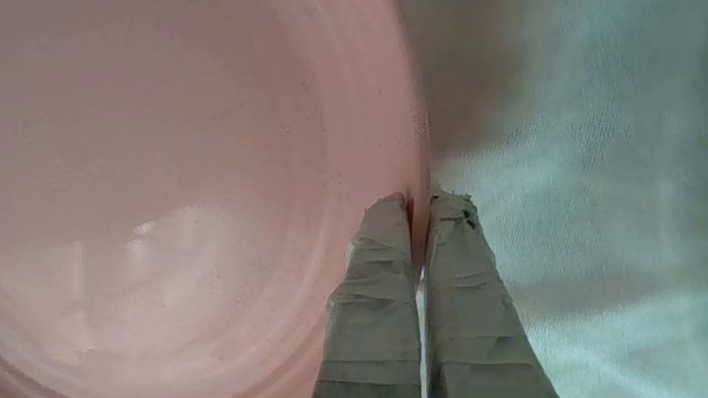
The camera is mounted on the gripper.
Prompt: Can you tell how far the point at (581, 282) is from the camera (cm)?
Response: 14.6 cm

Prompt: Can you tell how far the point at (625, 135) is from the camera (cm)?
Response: 13.1 cm

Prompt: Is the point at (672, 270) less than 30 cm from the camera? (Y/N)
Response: Y

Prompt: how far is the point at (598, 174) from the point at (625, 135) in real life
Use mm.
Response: 12 mm

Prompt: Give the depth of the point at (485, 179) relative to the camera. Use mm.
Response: 145 mm

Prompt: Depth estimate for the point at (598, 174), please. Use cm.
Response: 13.6 cm

